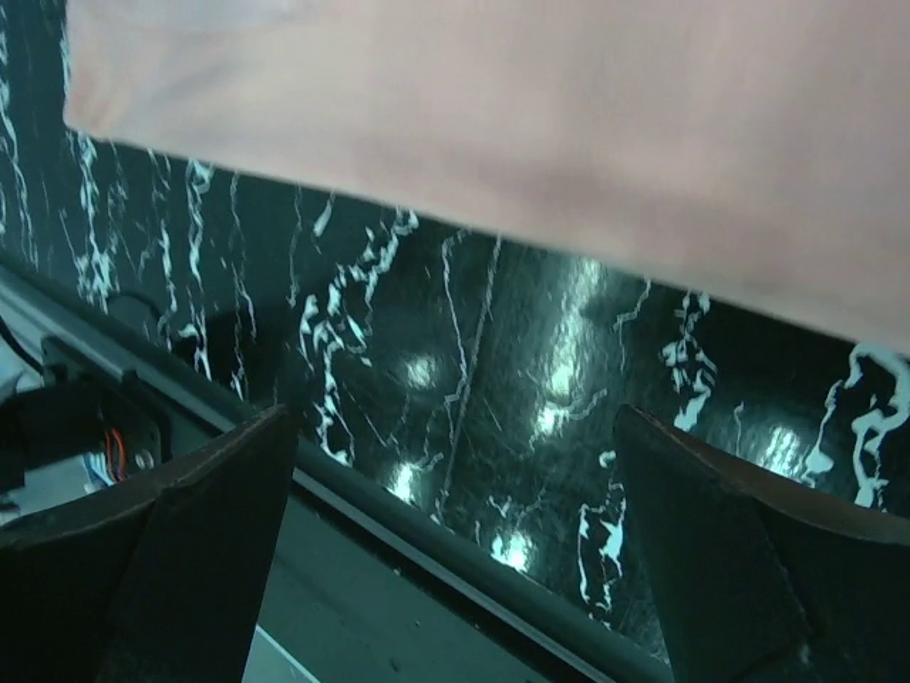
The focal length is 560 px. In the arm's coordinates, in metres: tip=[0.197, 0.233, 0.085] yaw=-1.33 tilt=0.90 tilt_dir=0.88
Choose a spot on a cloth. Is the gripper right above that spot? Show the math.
Cloth: pixel (708, 145)
Spot straight below the gripper: (578, 367)
Offset right in the picture: about 0.041 m
Offset up in the picture: about 0.075 m
Picture right, in the arm's axes = (cos(yaw), sin(yaw)) = (cos(-1.33), sin(-1.33)) = (0.238, -0.971)
Picture up, in the arm's axes = (-sin(yaw), cos(yaw)) = (0.971, 0.238)
Move = offset right * picture right + offset up * picture up = 0.041 * (0.238, -0.971) + 0.075 * (0.971, 0.238) = (0.083, -0.022) m
Target = tip + move = (0.197, 0.233) + (0.083, -0.022) = (0.280, 0.211) m
Distance to move = sqrt(0.083^2 + (-0.022)^2) = 0.086 m
Lined up (within 0.02 m)? 0.086 >= 0.02, so no
